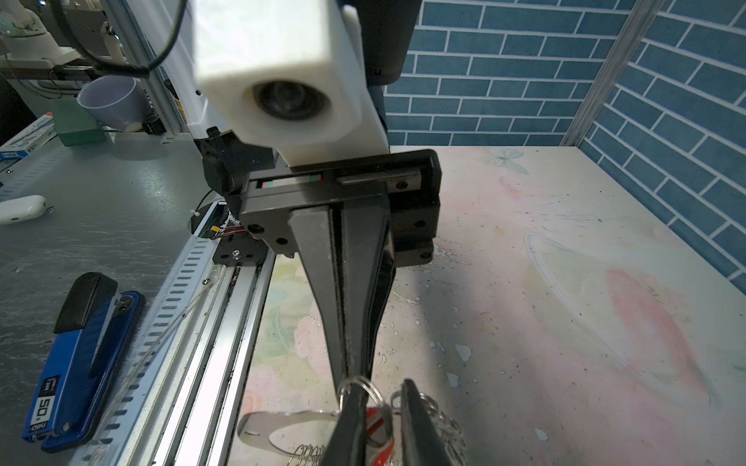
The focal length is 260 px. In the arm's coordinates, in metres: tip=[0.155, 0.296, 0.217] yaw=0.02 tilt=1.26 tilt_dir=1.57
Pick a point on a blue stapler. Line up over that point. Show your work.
Blue stapler: pixel (97, 319)
Going straight down, the gripper lands: below the picture
Offset right in the picture ≈ -0.291 m
Offset up in the picture ≈ 0.111 m
Picture right, in the arm's axes = (cos(yaw), sin(yaw)) = (cos(0.02), sin(0.02)) = (1.000, 0.020)
Picture up, in the arm's axes = (-sin(yaw), cos(yaw)) = (-0.020, 1.000)
Move = offset right · picture right + offset up · picture up = -0.291 · (1.000, 0.020) + 0.111 · (-0.020, 1.000) = (-0.293, 0.105) m
Target = tip + move = (0.155, 0.296) + (-0.293, 0.105) = (-0.138, 0.401) m
Distance to move = √((-0.293)² + 0.105²) = 0.311 m
Lined up before the move (within 0.02 m)? 0.311 ≥ 0.02, so no
